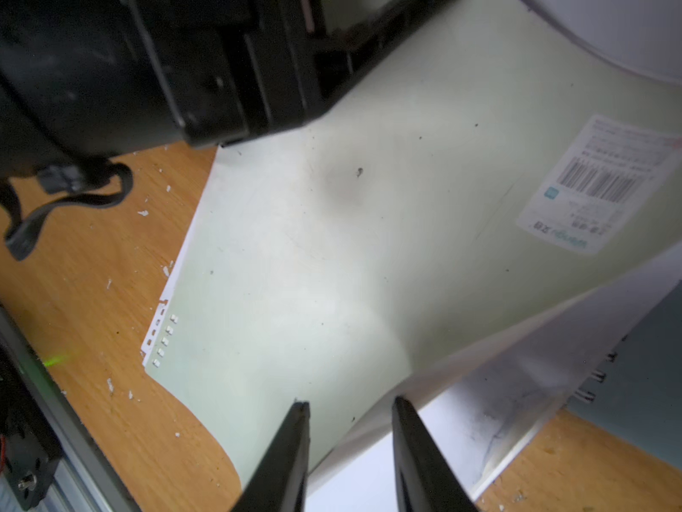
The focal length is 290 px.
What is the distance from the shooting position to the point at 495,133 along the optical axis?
4.46 inches

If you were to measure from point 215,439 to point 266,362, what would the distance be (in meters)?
0.074

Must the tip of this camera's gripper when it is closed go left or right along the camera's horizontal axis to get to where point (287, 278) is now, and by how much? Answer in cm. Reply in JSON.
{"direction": "left", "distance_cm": 3.0}

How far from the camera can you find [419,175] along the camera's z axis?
4.89 inches

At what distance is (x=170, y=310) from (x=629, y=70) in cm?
26.9

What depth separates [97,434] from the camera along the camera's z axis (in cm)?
24.7

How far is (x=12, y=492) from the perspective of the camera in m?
0.271

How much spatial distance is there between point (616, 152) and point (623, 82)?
0.93 inches

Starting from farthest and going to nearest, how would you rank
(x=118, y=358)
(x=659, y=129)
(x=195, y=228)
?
(x=118, y=358) → (x=195, y=228) → (x=659, y=129)

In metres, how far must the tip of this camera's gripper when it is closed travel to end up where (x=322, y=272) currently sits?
0.067

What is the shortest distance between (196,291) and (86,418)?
178mm

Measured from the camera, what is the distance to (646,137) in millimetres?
98

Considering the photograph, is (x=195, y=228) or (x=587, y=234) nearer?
(x=587, y=234)

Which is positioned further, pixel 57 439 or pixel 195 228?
pixel 57 439

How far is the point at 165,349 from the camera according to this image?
21.0cm

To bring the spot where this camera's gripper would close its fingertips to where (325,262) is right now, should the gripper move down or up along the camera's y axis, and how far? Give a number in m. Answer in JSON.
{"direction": "up", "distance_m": 0.047}

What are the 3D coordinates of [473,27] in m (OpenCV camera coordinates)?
(0.054, -0.087, 0.116)

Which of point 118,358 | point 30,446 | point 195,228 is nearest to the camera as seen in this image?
point 195,228

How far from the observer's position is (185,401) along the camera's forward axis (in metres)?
0.204

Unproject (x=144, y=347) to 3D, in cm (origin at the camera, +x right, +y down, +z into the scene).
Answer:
(-15.1, 6.6, 22.1)

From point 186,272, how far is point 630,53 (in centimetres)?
24.5

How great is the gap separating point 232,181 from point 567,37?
0.168 meters

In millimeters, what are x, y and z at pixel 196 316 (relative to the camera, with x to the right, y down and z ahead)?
(-98, 38, 195)

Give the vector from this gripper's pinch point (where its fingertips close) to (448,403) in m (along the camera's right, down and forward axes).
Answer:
(0.049, 0.014, 0.038)

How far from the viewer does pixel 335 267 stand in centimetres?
14.3

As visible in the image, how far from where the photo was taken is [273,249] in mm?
160

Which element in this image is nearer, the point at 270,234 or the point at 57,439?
the point at 270,234
